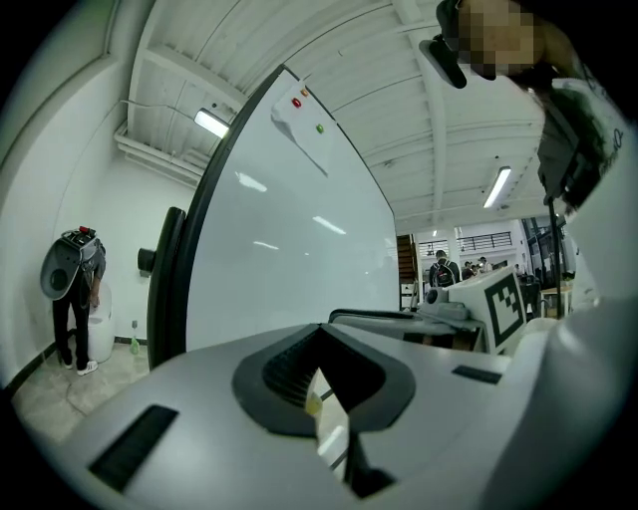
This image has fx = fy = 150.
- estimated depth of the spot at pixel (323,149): 36.5 cm.
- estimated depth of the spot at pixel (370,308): 50.8 cm.
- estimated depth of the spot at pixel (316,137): 34.6 cm.
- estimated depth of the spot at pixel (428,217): 307.1 cm.
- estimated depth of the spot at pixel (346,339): 8.2 cm.
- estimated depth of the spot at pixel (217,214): 15.9 cm.
